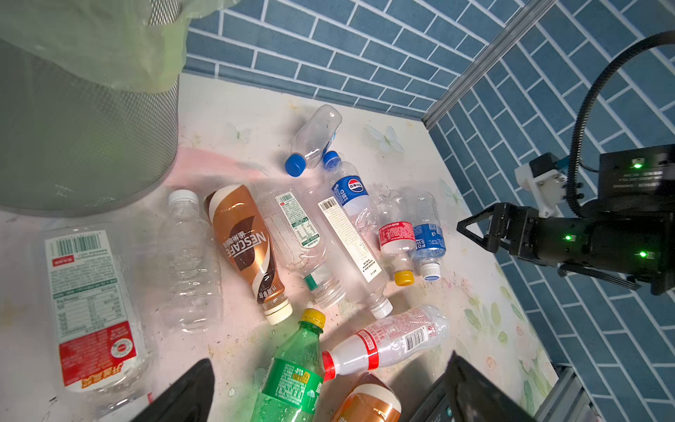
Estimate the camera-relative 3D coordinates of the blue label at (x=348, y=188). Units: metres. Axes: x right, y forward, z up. (0.032, 0.392, 0.065)
